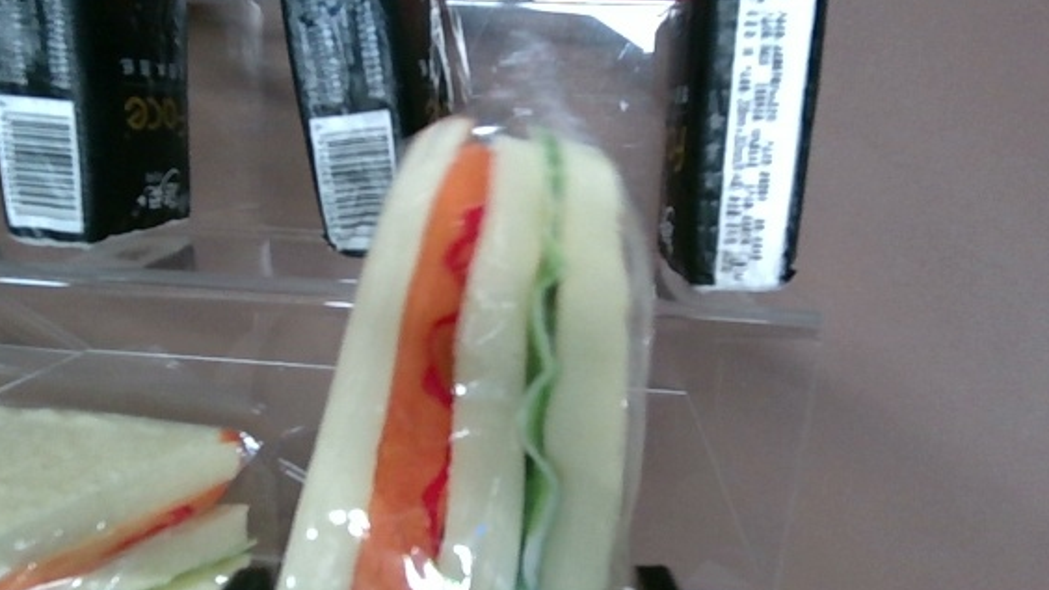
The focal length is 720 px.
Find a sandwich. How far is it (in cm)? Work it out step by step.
Position in the image: (458, 486)
Opposite edges: (317, 443), (633, 501)
Apparent size = sqrt((633 - 317)^2 + (501 - 443)^2) = 321 px
Actual size ≈ 5.2 cm
Distance = focal length * actual size / apparent size = 720 * 5.2 / 321 = 11.7 cm
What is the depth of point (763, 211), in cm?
16.5
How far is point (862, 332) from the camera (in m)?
0.311
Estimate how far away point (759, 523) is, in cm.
33.7
